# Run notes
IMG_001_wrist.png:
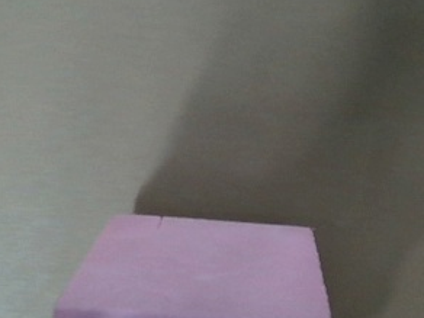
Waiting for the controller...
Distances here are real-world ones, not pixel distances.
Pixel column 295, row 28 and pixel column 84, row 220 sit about 93 millimetres from each other.
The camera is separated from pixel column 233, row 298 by 128 millimetres.
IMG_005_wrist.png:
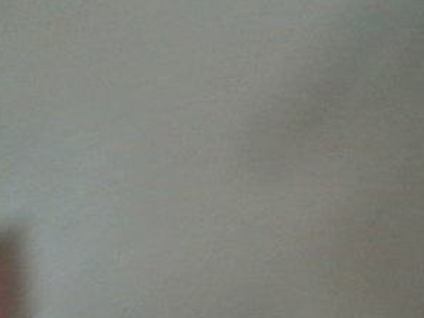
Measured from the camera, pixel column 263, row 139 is 321 millimetres away.
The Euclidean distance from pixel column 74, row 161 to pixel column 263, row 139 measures 110 millimetres.
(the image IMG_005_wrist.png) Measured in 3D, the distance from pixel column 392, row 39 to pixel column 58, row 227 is 220 millimetres.
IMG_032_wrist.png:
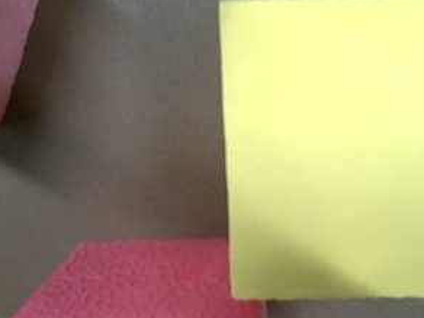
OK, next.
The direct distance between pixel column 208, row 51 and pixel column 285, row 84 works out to 65 millimetres.
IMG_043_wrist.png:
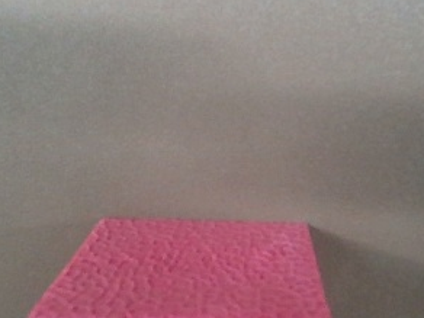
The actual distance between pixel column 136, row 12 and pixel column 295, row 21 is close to 41 millimetres.
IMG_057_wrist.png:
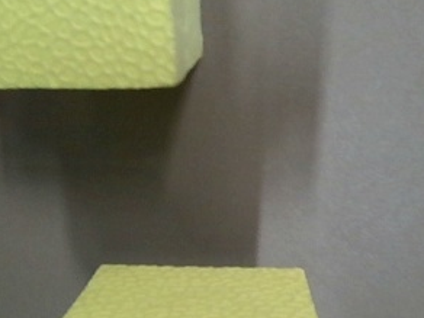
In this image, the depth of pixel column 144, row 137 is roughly 202 millimetres.
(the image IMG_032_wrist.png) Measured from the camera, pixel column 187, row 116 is 178 millimetres away.
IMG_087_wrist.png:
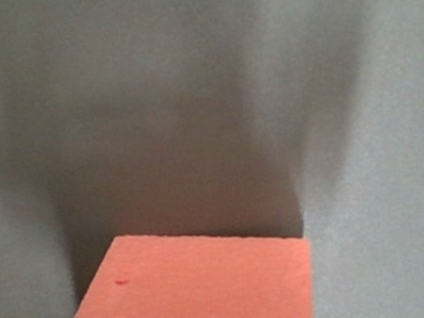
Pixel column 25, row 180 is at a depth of 167 millimetres.
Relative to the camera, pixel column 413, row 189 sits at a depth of 168 millimetres.
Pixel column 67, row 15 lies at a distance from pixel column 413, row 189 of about 111 millimetres.
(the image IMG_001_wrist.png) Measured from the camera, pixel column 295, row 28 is 178 millimetres away.
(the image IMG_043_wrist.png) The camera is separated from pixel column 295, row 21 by 145 millimetres.
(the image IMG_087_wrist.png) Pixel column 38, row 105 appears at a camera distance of 159 millimetres.
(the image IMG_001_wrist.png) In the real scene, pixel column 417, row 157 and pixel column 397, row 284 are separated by 44 millimetres, point to point.
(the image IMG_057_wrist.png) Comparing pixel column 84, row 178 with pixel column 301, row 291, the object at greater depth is pixel column 84, row 178.
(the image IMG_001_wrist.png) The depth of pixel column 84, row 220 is 190 millimetres.
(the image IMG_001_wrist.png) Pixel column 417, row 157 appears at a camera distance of 181 millimetres.
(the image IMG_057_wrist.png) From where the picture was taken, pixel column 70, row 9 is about 133 millimetres away.
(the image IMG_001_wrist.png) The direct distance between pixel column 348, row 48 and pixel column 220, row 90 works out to 42 millimetres.
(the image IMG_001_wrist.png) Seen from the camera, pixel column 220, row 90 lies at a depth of 181 millimetres.
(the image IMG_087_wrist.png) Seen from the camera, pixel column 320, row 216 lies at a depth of 172 millimetres.
